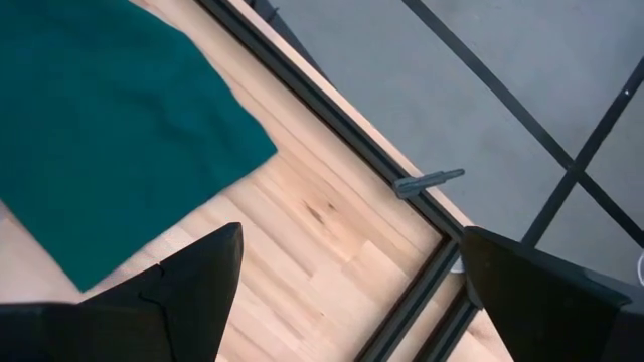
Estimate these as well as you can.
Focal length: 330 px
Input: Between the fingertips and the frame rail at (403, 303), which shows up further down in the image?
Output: the frame rail at (403, 303)
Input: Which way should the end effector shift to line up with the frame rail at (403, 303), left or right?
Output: right
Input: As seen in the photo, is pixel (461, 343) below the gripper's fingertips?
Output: yes
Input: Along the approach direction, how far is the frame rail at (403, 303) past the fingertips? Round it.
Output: approx. 19 cm
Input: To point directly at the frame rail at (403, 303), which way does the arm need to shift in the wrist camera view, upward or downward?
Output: down
